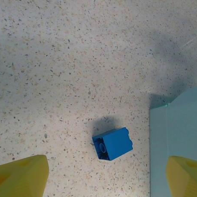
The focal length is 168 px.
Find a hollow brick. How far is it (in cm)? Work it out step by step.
Position in the image: (113, 144)
Edge pixels: (96, 150), (129, 139)
Size in the image = sqrt((129 - 96)^2 + (150 - 139)^2) = 35 px
True size: about 4.8 cm
Distance from the camera = focal length * true size / size in the image = 168 * 4.8 / 35 = 23.0 cm
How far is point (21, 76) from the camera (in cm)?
20.5
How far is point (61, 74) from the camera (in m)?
0.23
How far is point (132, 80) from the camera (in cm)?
29.3
